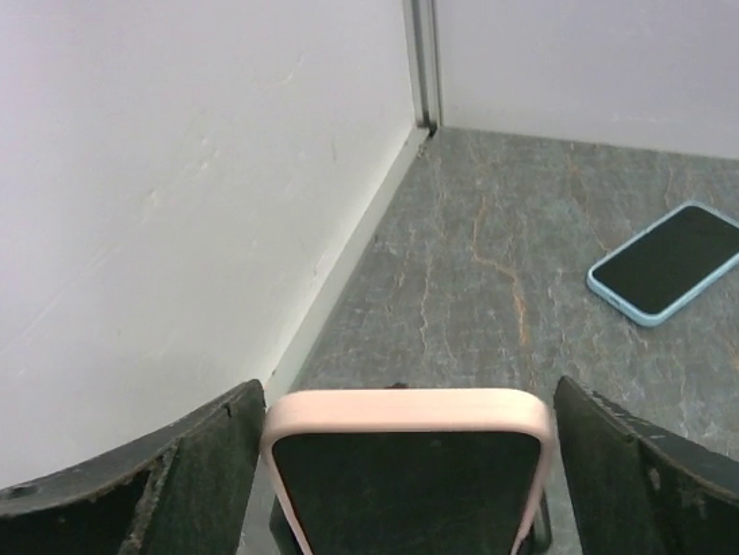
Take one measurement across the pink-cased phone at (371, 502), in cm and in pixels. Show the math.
Physical span ~ 7.6 cm
Edge pixels: (279, 502), (542, 502)
Apparent span = 542 - 279 = 263 px
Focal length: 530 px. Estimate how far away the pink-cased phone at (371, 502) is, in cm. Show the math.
Distance = focal length * physical span / apparent span = 530 * 7.6 / 263 = 15.3 cm
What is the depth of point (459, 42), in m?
0.60
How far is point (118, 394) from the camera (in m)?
0.30
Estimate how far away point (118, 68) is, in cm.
26.2
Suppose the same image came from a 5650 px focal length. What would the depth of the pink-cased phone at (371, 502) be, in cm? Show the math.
Distance = focal length * physical span / apparent span = 5650 * 7.6 / 263 = 163.3 cm
